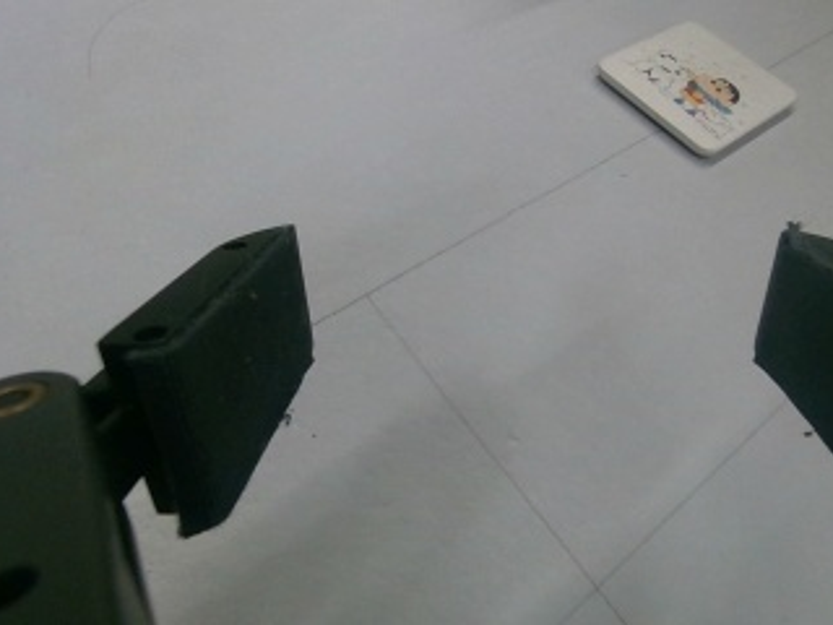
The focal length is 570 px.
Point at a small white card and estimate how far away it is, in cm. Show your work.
Position in the image: (691, 82)
Edges: (639, 42), (755, 129)
Span in the image = √((755 − 639)² + (129 − 42)²) = 145 px
True span ≈ 5.6 cm
Distance = focal length × true span ÷ span in the image = 570 × 5.6 ÷ 145 = 22.0 cm
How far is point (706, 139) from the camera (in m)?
0.193
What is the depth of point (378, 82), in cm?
20.0
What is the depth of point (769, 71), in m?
0.225
